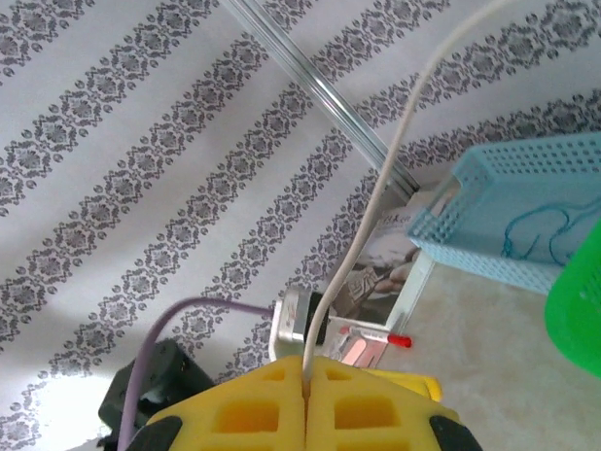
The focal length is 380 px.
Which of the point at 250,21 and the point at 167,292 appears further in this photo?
the point at 250,21

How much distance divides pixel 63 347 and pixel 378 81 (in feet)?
2.436

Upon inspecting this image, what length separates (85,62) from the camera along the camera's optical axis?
654 mm

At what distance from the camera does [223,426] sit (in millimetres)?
67

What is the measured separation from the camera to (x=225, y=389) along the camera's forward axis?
0.237 feet

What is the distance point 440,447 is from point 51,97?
765mm

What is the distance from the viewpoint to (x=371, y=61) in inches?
27.67

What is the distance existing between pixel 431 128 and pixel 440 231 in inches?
8.70

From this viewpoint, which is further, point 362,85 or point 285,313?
point 362,85

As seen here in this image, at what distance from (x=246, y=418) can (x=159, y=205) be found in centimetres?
69.2

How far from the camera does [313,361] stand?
3.34 inches

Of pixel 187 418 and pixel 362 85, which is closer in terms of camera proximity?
pixel 187 418

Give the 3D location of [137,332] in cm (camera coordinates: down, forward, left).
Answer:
(19.7, 69.5, 29.9)

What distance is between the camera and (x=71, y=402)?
650 mm

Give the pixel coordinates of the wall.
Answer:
(135, 140)

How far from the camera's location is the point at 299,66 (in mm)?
803

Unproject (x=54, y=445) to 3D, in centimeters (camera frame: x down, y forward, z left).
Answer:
(37.6, 64.0, 41.9)

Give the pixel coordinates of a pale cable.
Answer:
(376, 193)

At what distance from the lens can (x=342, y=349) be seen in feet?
2.146
